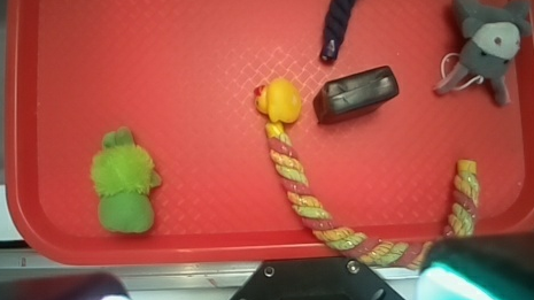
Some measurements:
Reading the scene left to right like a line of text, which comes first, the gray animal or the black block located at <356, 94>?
The black block
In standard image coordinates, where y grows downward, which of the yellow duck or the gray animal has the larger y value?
The yellow duck
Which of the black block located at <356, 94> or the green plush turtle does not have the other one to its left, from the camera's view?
The green plush turtle
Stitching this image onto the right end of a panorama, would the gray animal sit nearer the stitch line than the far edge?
No
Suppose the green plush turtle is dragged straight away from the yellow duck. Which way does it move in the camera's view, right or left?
Left
